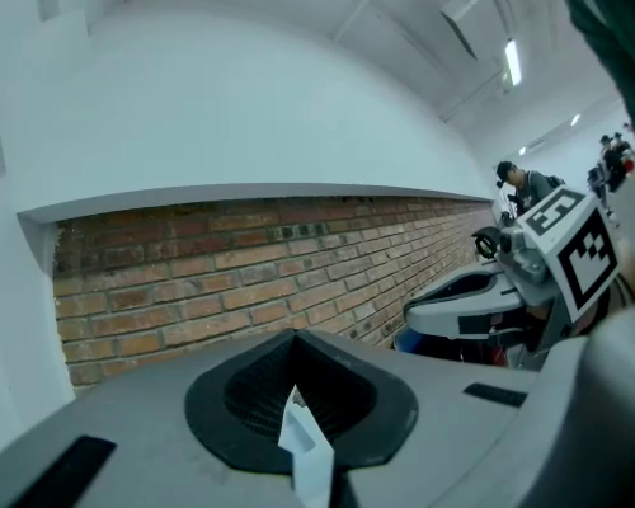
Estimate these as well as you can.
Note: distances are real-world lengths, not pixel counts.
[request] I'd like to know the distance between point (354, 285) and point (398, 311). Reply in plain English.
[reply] Approximately 0.279 m.
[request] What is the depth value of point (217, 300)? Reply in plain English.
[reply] Close to 0.473 m.
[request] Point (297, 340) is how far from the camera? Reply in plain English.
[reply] 0.099 m.
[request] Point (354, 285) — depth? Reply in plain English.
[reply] Its depth is about 0.740 m.
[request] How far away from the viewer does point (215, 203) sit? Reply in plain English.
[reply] Depth: 0.524 m.
